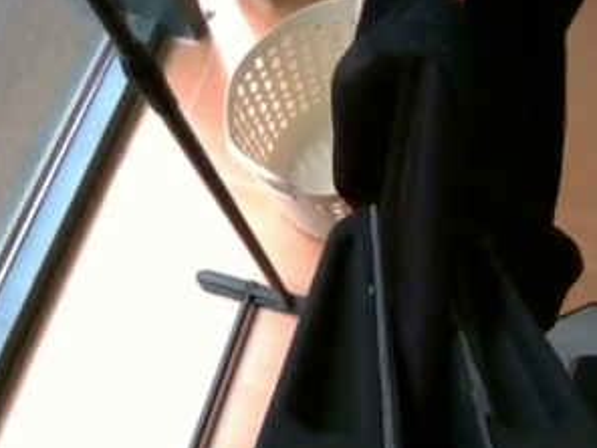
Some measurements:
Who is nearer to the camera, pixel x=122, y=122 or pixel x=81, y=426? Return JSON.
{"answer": "pixel x=81, y=426"}

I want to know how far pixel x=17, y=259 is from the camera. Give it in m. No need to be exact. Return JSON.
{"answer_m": 1.5}

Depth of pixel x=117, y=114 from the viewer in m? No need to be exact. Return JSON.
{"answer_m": 1.6}

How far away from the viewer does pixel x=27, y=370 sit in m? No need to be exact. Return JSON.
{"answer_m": 1.4}

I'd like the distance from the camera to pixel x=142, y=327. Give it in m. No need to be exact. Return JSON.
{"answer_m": 1.4}

